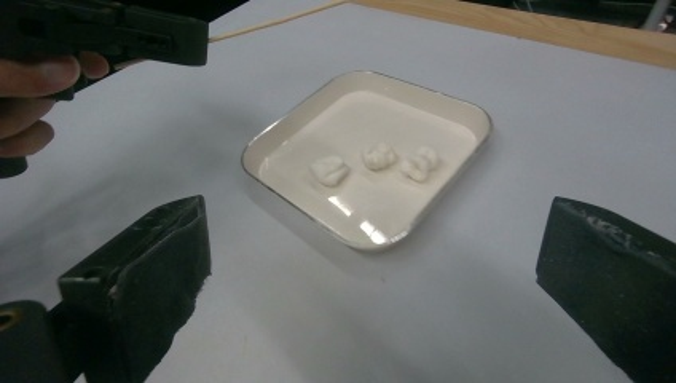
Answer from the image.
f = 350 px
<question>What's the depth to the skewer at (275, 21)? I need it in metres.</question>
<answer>0.473 metres.</answer>
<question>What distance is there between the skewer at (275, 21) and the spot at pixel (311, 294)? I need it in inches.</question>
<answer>15.9 inches.</answer>
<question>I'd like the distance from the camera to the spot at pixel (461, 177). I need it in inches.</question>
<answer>9.5 inches.</answer>
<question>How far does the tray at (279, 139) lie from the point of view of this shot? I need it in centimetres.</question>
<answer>29.4 centimetres.</answer>
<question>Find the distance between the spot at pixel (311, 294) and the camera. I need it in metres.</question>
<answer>0.206 metres.</answer>
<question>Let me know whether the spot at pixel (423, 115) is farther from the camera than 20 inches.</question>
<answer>No.</answer>
